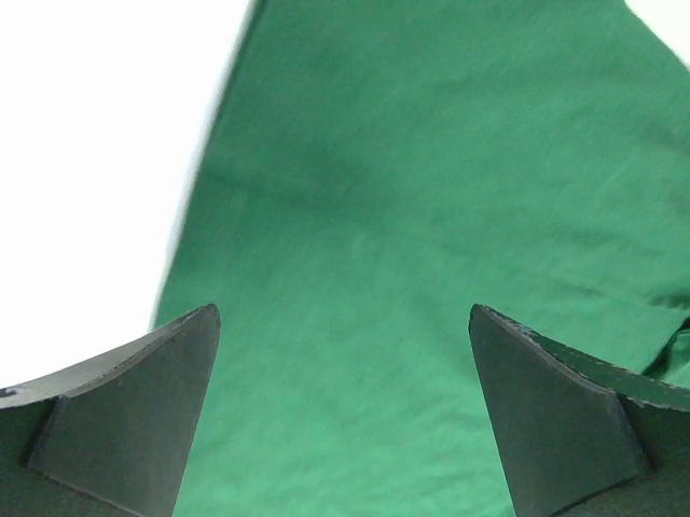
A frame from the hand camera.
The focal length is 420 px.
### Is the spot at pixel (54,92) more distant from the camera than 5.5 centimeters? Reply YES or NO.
YES

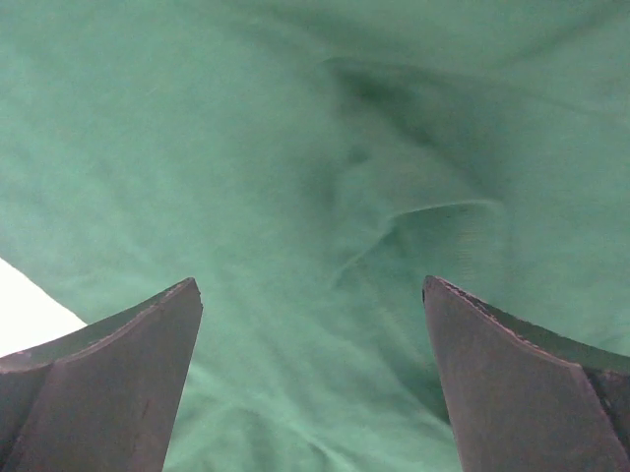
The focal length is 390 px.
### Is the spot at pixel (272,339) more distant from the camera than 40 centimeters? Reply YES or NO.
NO

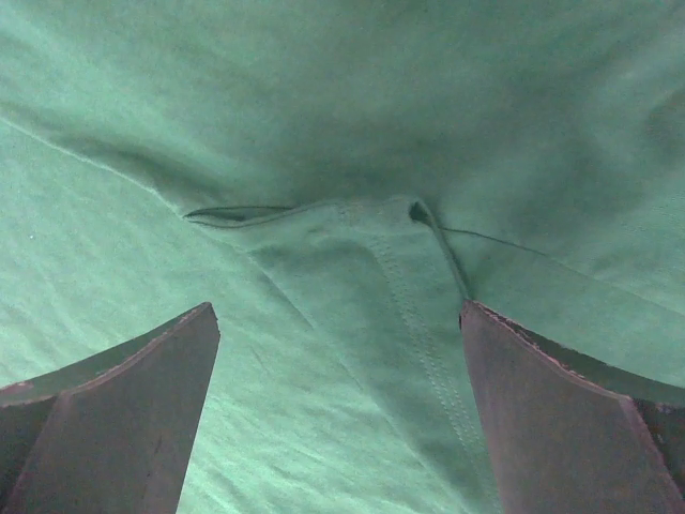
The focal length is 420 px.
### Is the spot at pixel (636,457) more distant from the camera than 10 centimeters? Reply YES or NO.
NO

